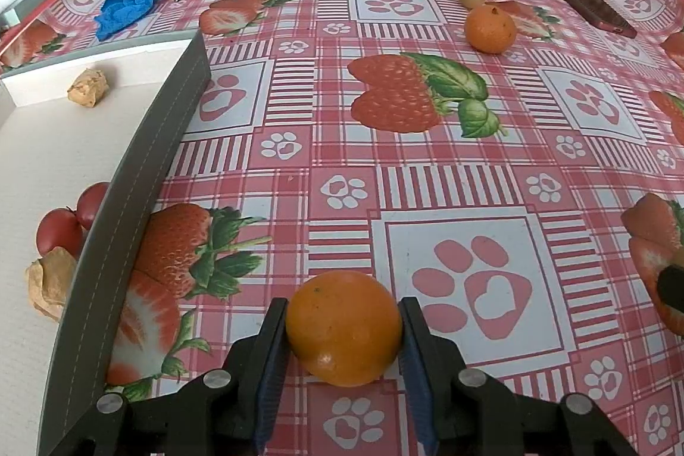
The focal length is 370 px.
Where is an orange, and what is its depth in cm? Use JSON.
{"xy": [343, 321], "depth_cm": 9.3}
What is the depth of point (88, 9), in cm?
31.4
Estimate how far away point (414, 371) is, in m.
0.08
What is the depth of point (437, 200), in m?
0.15
